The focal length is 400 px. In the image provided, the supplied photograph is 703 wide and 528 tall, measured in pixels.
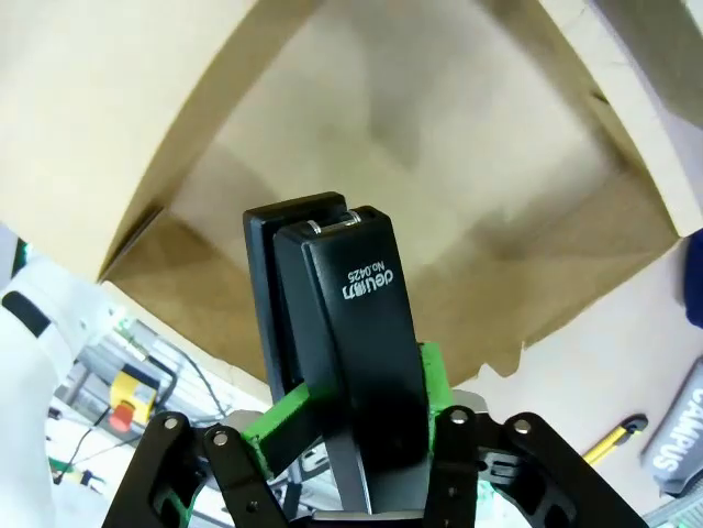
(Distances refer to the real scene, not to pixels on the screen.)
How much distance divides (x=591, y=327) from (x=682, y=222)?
151mm

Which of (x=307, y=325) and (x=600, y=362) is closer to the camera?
(x=307, y=325)

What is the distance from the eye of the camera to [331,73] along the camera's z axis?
0.192m

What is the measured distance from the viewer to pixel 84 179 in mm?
147

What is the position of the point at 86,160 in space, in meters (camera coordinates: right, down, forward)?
(-0.114, -0.048, 0.141)

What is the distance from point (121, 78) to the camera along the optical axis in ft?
0.397

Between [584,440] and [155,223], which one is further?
[584,440]

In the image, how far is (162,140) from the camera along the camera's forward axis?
0.446 ft

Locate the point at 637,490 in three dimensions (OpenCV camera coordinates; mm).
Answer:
(443, 336, 436)

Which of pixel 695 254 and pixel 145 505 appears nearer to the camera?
pixel 145 505

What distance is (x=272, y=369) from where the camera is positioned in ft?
0.457

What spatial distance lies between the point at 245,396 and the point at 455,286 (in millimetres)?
452

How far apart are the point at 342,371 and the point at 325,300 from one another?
0.067 ft

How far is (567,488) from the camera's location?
7.7 centimetres

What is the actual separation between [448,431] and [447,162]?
155 millimetres

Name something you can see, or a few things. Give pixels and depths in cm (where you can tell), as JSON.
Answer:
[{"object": "utility knife", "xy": [617, 437], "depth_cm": 34.3}, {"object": "grey pouch", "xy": [681, 441]}]

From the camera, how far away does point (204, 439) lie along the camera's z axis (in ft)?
0.339

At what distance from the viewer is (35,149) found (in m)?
0.139
